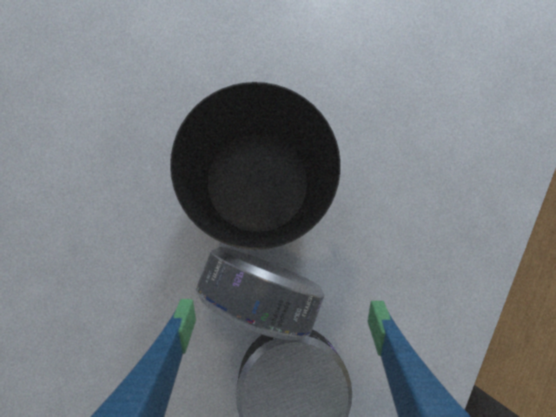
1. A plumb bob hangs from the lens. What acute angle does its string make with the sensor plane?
85°
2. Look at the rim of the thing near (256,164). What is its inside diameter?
4.1 inches
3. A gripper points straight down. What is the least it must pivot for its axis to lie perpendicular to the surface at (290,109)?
85°
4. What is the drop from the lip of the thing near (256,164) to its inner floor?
2.8 inches
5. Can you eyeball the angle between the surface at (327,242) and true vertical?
90°
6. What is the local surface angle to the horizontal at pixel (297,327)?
40°
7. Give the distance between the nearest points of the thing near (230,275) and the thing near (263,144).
0.2 inches
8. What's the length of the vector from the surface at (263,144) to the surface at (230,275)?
5.0 inches
